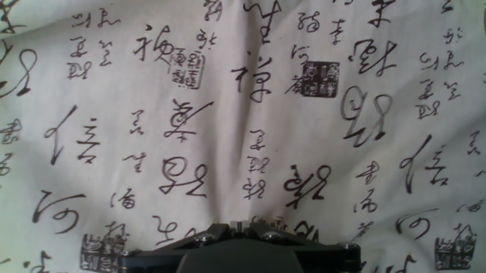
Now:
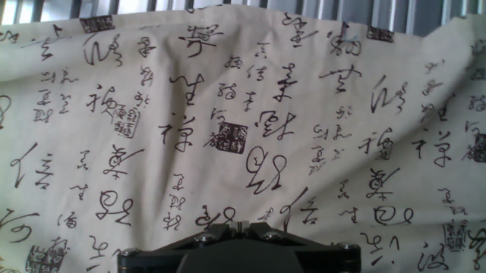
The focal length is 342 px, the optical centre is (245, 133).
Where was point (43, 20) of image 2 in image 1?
out of view
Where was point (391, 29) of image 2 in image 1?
out of view
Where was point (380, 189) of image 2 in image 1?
out of view
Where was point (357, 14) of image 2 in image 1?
out of view
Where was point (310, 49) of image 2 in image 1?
out of view
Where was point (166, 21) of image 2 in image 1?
out of view
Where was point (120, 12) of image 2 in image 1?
out of view
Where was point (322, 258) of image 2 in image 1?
on the gripper
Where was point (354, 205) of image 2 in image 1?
out of view
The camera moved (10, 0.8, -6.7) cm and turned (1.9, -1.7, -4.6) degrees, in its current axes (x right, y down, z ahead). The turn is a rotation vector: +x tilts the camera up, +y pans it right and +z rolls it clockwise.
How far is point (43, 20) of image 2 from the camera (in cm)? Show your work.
Match in image 1: out of view, so can't triangulate
Estimated depth ≈ 36.3 cm
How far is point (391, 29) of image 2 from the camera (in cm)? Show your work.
Match in image 1: out of view, so can't triangulate
Estimated depth ≈ 37.4 cm
